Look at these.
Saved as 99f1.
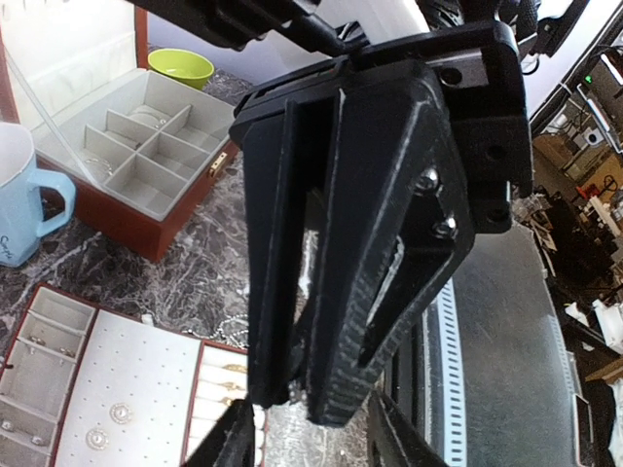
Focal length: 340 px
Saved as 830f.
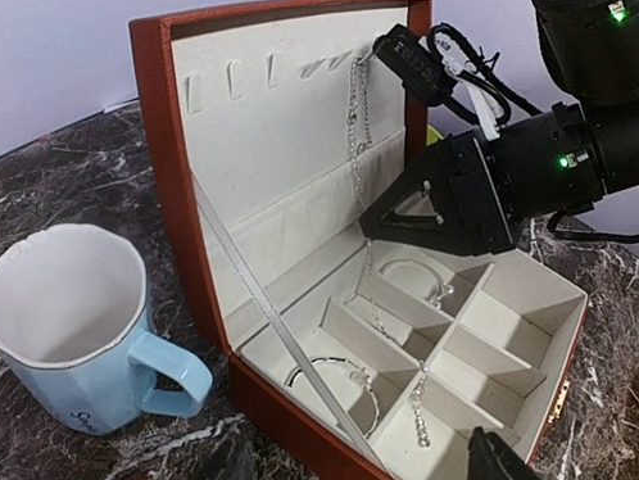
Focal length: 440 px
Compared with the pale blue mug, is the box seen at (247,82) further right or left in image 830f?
Right.
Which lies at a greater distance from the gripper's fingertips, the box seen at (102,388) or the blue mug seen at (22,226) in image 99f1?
The blue mug.
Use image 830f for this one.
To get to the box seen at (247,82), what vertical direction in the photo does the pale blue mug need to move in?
Up.
